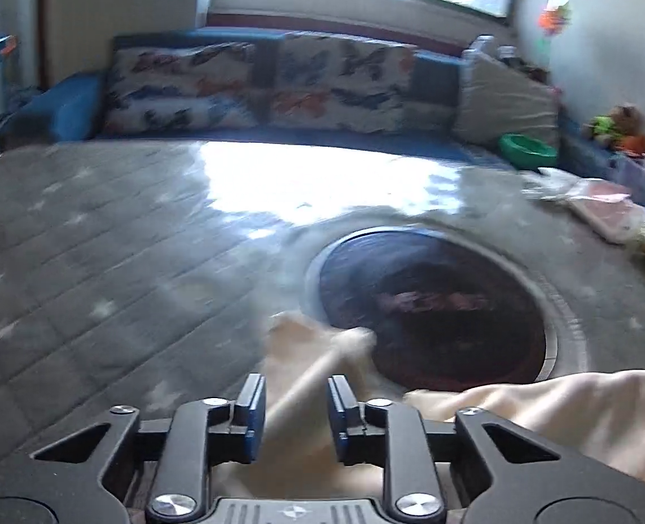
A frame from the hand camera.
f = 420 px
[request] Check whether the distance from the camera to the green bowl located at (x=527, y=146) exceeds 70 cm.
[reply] yes
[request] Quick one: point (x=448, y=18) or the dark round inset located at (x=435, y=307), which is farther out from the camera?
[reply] Probably point (x=448, y=18).
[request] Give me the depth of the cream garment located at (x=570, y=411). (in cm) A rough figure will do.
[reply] I'd say 26 cm.
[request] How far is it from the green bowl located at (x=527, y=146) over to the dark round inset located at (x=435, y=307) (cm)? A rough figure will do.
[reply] About 175 cm, straight-line.
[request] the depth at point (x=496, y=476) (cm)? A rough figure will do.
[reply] 6 cm from the camera.
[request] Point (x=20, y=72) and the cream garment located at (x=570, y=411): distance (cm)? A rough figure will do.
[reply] The distance is about 399 cm.
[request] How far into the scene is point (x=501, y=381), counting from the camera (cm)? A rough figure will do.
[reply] 30 cm or so.
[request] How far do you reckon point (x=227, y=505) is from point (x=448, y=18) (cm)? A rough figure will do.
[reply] That's roughly 293 cm.
